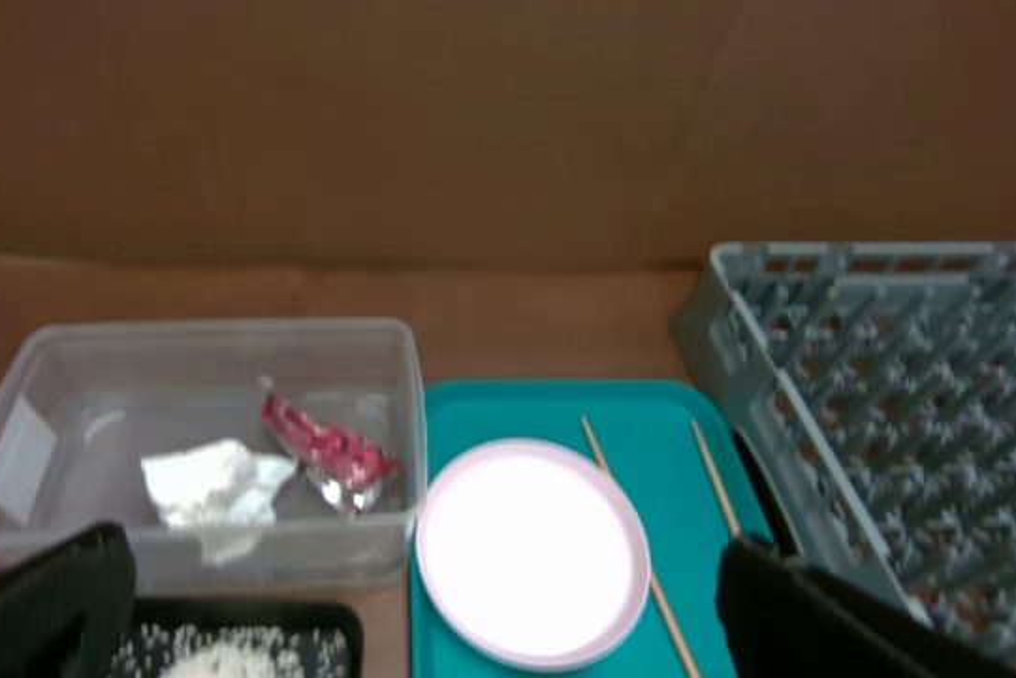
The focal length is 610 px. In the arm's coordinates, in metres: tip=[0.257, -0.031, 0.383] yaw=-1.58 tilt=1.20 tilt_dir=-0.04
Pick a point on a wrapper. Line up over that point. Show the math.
Wrapper: pixel (326, 452)
Going straight down, the gripper lands: below the image
Offset right in the image ≈ -0.057 m
Offset up in the image ≈ 0.237 m
Image right, in the arm's axes = (cos(yaw), sin(yaw)) = (cos(-1.58), sin(-1.58)) = (-0.009, -1.000)
Image up, in the arm's axes = (-sin(yaw), cos(yaw)) = (1.000, -0.009)
Move = offset right × image right + offset up × image up = -0.057 × (-0.009, -1.000) + 0.237 × (1.000, -0.009) = (0.238, 0.055) m
Goal = tip + move = (0.257, -0.031) + (0.238, 0.055) = (0.495, 0.024) m
Length of the move = √(0.238² + 0.055²) = 0.244 m
Lined up before moving (within 0.02 m)? 0.244 ≥ 0.02, so no
